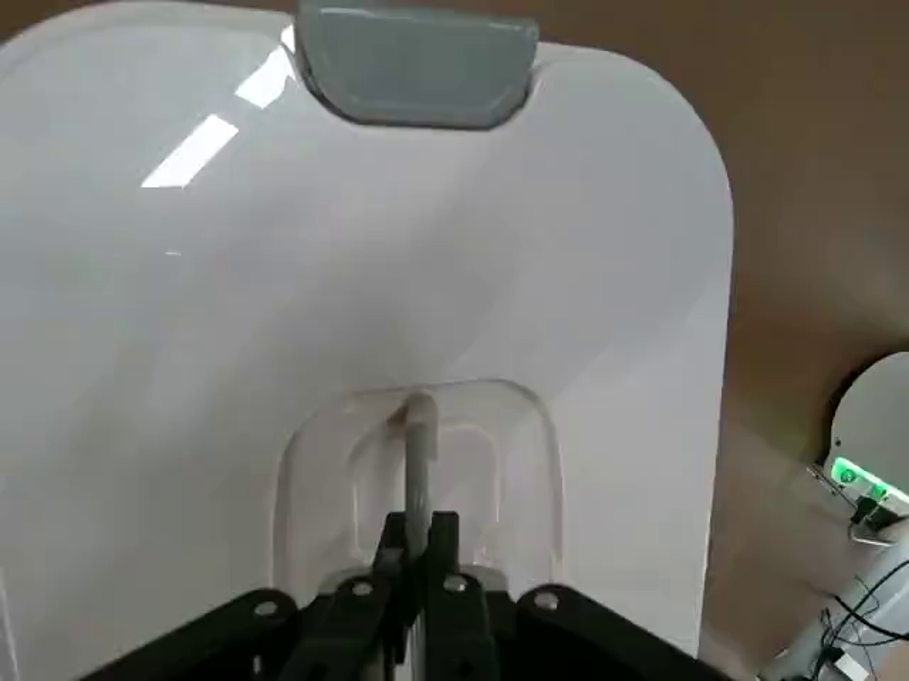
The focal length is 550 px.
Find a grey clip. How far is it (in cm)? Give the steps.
Location: (384, 64)
Edge pixels: (296, 53), (528, 81)
Apparent size = sqrt((528 - 296)^2 + (81 - 53)^2) = 234 px
Real size: about 6.2 cm
Distance from the camera = focal length * real size / apparent size = 550 * 6.2 / 234 = 14.6 cm
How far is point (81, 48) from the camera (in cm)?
11.9
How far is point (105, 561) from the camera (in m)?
0.14
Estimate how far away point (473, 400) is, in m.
0.18
